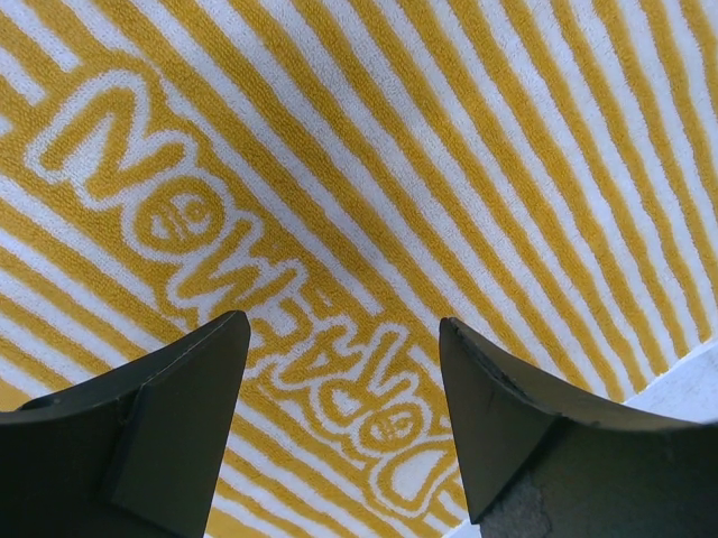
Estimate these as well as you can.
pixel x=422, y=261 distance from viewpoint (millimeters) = 200
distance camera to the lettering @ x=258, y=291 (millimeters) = 188
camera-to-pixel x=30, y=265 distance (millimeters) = 164
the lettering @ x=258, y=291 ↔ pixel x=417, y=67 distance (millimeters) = 110
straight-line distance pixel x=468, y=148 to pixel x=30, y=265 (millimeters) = 177
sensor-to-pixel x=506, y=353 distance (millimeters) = 107
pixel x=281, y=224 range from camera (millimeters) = 180
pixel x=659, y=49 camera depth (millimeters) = 185
